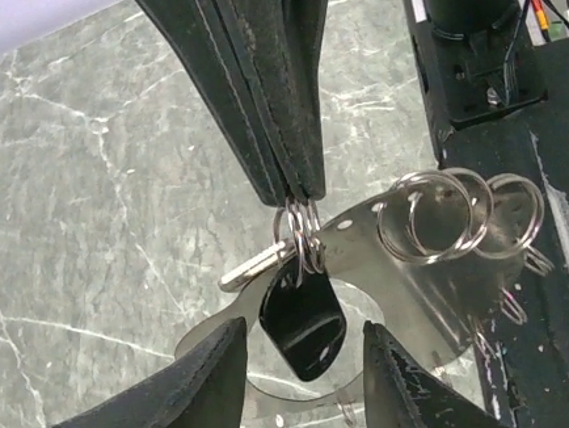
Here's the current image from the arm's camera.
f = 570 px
Side to side, the width of the black key is about 1.9 cm.
